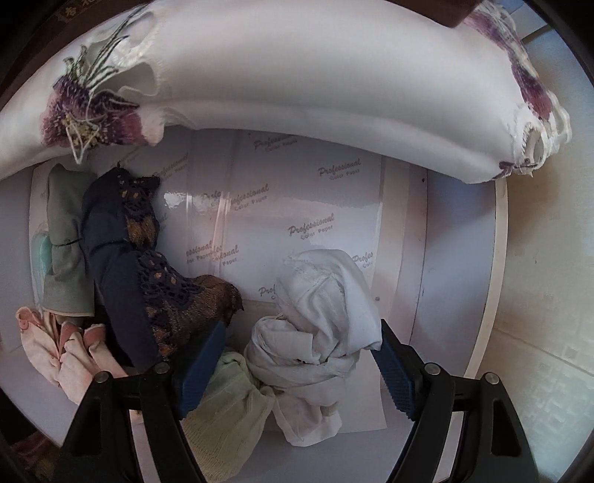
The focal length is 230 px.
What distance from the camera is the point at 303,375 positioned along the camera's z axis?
0.120 meters

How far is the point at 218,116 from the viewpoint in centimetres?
8.0

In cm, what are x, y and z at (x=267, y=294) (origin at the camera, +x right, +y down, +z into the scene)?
(-2.5, 3.6, 20.0)

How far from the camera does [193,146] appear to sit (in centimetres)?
18.1

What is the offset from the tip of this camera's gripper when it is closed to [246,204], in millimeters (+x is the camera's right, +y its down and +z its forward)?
(-44, -81, 62)

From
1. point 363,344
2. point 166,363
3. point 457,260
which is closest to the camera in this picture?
point 166,363

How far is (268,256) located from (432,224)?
163 mm

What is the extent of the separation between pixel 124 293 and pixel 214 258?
0.089 m

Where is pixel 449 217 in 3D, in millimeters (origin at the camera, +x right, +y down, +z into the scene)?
(139, -34, 170)

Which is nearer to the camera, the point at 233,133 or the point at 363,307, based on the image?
the point at 363,307

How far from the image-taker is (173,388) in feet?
0.199

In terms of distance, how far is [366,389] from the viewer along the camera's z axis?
21.3 centimetres

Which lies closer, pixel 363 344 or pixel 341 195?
pixel 363 344

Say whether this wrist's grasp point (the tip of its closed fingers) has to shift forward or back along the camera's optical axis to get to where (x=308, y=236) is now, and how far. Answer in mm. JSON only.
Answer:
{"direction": "forward", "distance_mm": 68}

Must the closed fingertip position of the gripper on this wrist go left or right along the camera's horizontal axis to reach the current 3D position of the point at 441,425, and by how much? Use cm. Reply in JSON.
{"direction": "right", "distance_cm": 4.0}

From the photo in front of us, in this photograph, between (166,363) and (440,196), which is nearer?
(166,363)

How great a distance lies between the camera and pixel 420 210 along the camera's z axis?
0.201m

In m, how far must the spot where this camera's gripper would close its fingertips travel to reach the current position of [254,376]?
0.053

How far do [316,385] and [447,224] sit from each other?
0.566 ft

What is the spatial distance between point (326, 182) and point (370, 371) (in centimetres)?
19.9

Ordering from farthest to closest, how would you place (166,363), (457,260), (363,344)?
(457,260) > (363,344) > (166,363)

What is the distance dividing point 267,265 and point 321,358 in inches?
4.07

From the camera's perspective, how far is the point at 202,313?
14.8 centimetres

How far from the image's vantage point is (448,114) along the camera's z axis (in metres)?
0.061

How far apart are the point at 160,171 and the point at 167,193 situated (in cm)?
2.5

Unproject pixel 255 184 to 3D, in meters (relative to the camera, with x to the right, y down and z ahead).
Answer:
(-0.035, -0.062, 0.190)

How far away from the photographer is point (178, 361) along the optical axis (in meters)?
0.072
